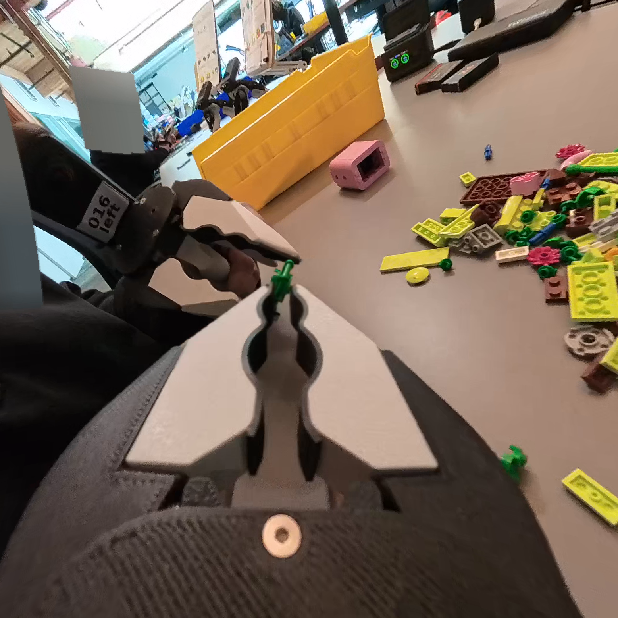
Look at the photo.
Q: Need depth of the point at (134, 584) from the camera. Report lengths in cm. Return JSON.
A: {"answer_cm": 4.2}
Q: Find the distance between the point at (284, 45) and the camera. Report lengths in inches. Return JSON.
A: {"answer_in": 158.7}
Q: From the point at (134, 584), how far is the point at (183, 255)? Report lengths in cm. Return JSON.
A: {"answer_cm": 21.8}
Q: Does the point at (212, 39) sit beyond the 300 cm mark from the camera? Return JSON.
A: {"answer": false}
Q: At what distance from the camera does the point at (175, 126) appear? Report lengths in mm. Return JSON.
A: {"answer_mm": 2338}
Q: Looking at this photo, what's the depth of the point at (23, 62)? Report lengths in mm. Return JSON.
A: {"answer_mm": 4637}
